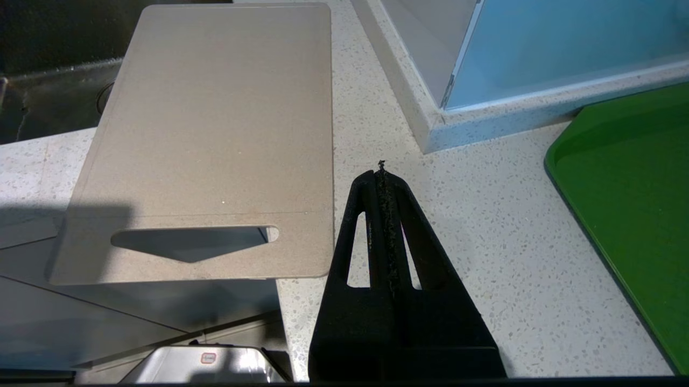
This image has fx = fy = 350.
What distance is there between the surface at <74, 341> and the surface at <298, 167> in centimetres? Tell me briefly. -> Around 83.3 cm, point to point.
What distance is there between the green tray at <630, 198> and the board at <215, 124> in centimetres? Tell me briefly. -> Around 42.7 cm, point to point.
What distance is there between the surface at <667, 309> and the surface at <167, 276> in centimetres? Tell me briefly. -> Around 41.9 cm, point to point.
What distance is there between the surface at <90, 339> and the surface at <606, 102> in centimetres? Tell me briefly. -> Around 108.4 cm, point to point.
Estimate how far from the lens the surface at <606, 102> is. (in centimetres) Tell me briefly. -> 35.6 cm, roughly.
